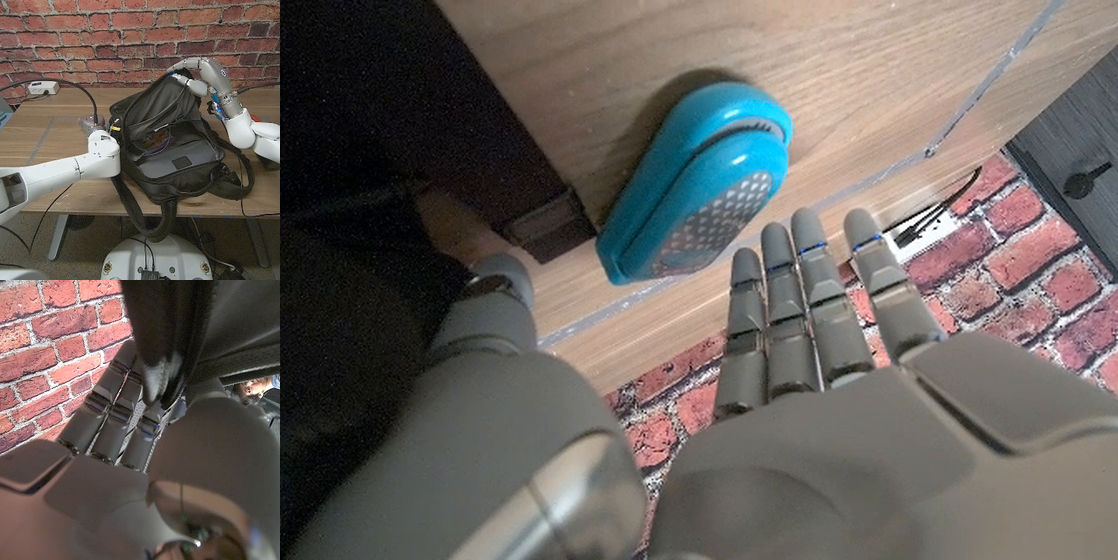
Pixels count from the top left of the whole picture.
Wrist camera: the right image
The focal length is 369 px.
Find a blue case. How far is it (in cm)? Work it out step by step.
Location: (695, 188)
Endpoints: (646, 279), (761, 90)
Span in pixels = √((761 − 646)² + (279 − 90)²) = 221 px
Physical span ≈ 7.6 cm
Depth = focal length × physical span ÷ span in pixels = 369 × 7.6 ÷ 221 = 12.7 cm
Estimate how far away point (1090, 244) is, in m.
1.461
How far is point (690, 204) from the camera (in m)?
0.123
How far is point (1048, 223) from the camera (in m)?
0.610
